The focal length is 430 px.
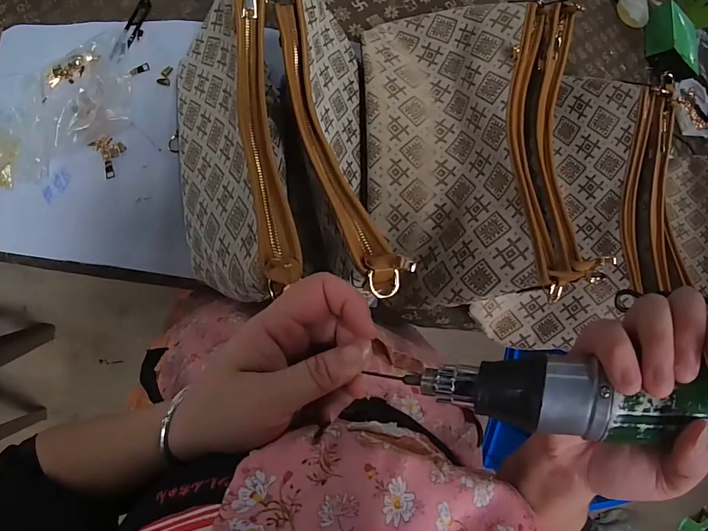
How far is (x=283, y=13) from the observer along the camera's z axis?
326mm

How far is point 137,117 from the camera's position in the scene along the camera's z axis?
1.523 ft

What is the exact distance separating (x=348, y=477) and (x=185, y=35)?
1.804 ft

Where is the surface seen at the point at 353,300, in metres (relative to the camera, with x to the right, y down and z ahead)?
(0.000, 0.017, 0.213)

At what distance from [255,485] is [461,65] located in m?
0.44

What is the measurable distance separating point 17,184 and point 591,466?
0.64 meters

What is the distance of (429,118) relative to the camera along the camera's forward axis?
0.46 meters

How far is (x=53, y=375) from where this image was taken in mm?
1078

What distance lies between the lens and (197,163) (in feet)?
1.37

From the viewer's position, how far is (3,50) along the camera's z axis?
41.2cm

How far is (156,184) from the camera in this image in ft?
1.56

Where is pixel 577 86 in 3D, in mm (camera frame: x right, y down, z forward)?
(278, -211, 439)

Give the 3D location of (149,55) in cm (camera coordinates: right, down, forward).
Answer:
(-25.4, -27.9, 46.9)

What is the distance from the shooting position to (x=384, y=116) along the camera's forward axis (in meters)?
0.44

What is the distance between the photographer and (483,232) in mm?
397
